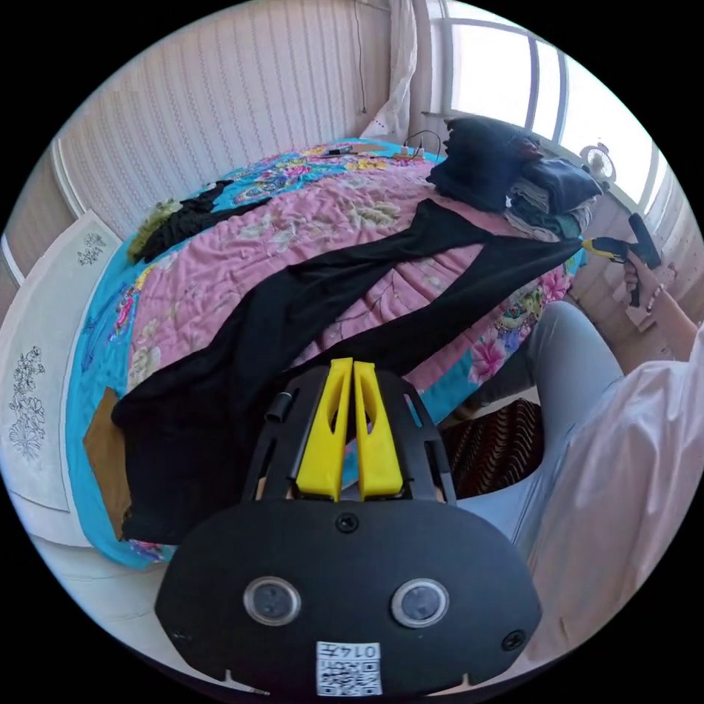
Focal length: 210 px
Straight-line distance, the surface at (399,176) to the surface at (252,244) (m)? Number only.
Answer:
0.742
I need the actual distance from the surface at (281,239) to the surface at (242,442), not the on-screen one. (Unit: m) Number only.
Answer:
0.527
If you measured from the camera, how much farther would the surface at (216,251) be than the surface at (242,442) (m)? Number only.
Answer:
0.255
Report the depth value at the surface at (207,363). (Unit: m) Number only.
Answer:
0.330
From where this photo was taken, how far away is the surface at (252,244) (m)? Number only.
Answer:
0.533
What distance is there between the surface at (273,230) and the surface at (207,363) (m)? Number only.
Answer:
0.459
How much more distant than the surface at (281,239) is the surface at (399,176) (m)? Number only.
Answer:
0.213
